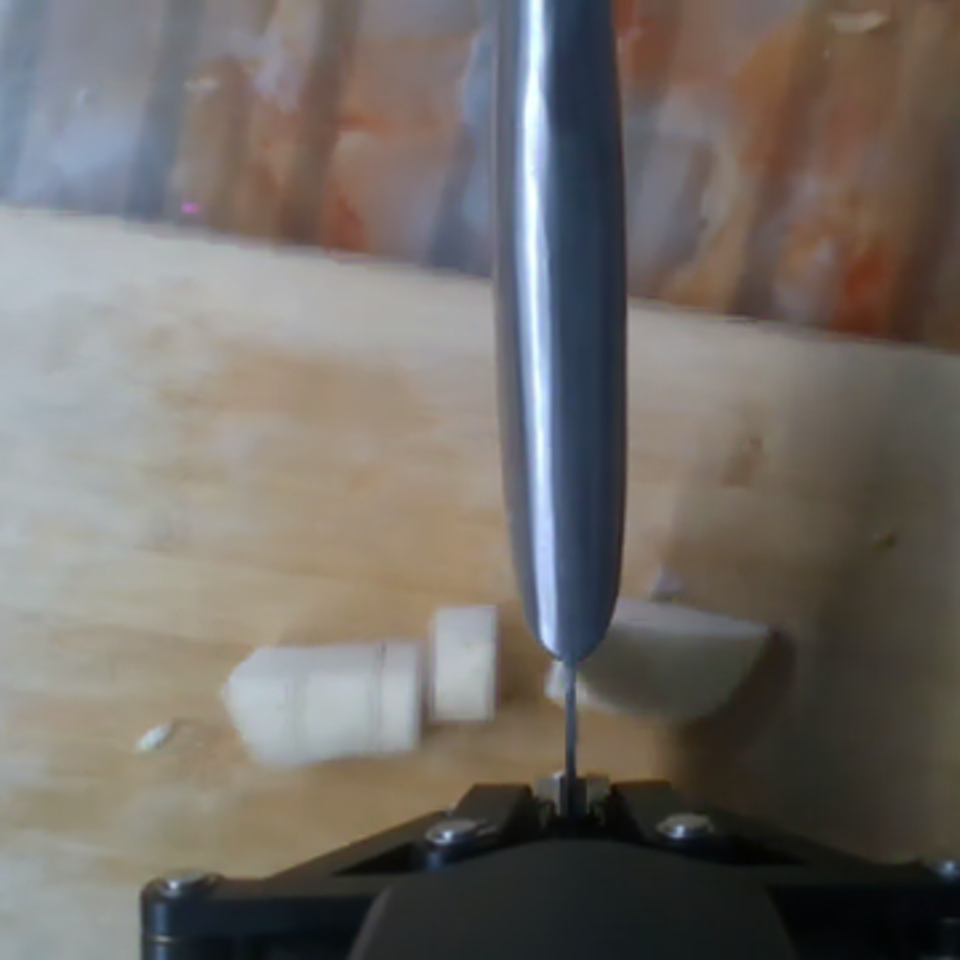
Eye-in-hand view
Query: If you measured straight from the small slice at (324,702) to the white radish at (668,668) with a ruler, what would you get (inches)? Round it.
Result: 3 in
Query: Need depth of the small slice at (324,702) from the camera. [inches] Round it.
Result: 11 in
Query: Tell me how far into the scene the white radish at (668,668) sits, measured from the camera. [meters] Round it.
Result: 0.30 m
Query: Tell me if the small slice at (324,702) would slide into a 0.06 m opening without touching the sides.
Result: yes
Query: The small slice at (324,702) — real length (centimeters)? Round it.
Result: 4 cm
